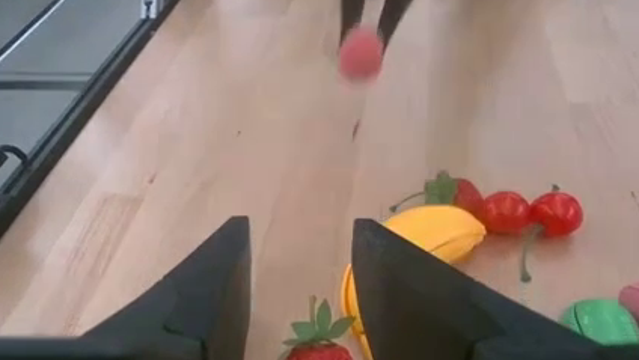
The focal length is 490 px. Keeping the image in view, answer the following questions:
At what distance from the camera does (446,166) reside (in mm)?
342

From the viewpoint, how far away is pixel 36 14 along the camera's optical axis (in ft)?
8.560

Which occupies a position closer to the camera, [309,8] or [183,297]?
[183,297]

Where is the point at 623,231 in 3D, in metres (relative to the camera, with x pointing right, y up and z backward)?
(0.167, -0.028, -0.296)

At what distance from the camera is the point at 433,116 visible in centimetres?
37.9

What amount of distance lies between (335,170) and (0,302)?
0.234 meters

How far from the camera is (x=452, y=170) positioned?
1.109 ft

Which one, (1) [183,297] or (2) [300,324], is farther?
(2) [300,324]

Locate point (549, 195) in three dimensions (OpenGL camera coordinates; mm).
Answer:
(127, -8, -293)

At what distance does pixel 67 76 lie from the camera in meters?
2.065

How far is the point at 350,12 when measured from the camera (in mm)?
294

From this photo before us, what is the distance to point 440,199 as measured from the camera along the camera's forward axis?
0.301m

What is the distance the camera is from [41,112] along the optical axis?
1874 mm

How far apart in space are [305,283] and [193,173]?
0.419ft

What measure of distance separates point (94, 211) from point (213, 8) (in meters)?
0.314

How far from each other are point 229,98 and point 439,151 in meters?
0.180

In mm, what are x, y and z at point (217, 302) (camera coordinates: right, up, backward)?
(-14, -17, -67)

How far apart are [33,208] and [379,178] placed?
0.252 meters

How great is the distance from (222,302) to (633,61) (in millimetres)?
438

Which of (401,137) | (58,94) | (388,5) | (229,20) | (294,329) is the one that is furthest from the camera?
(58,94)

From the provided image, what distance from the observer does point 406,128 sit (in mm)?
372

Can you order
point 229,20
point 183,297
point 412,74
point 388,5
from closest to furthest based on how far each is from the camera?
point 183,297
point 388,5
point 412,74
point 229,20

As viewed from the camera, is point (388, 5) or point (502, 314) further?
point (388, 5)
